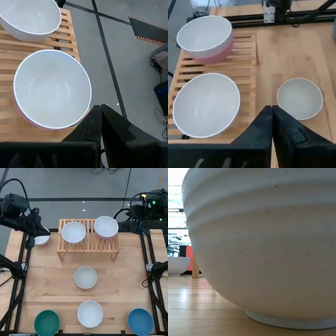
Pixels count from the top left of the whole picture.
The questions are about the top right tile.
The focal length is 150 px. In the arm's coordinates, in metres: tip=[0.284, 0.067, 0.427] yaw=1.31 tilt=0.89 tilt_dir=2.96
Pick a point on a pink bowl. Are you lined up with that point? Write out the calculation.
Pink bowl: pixel (221, 52)
Where the gripper would land if lowered vertically: (277, 160)
Gap right in the picture ~ -0.133 m
Gap up in the picture ~ 0.237 m
Picture right, in the arm's axes = (cos(yaw), sin(yaw)) = (cos(1.31), sin(1.31)) = (0.258, 0.966)
Picture up, in the arm's axes = (-sin(yaw), cos(yaw)) = (-0.966, 0.258)
Move = gap right * picture right + gap up * picture up = -0.133 * (0.258, 0.966) + 0.237 * (-0.966, 0.258) = (-0.263, -0.067) m
Goal = tip + move = (0.284, 0.067) + (-0.263, -0.067) = (0.021, 0.000) m
Length of the move = sqrt((-0.263)**2 + (-0.067)**2) = 0.271 m
Lined up (within 0.02 m)? 0.271 >= 0.02, so no
